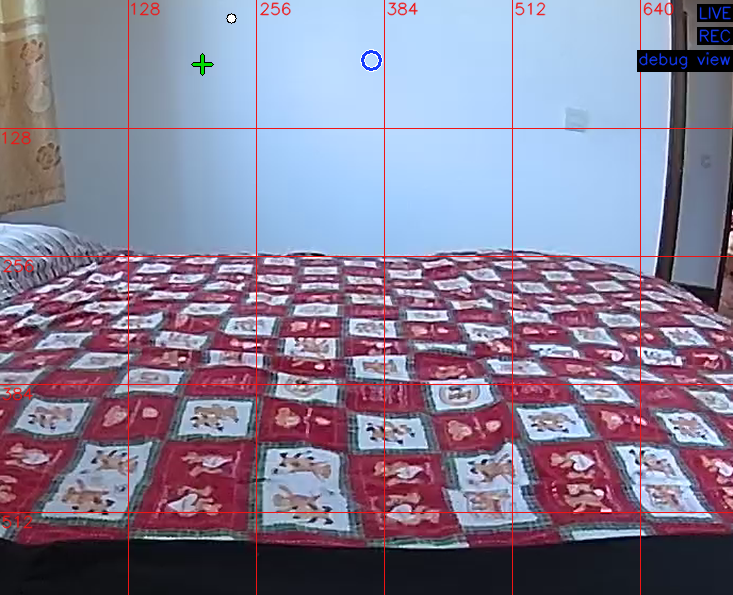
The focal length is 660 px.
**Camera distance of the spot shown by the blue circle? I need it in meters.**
about 2.40 metres

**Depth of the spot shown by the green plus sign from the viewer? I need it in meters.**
about 2.34 metres

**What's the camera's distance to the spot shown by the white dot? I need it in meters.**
about 2.31 metres

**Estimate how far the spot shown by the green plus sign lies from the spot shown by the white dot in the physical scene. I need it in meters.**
about 0.21 metres

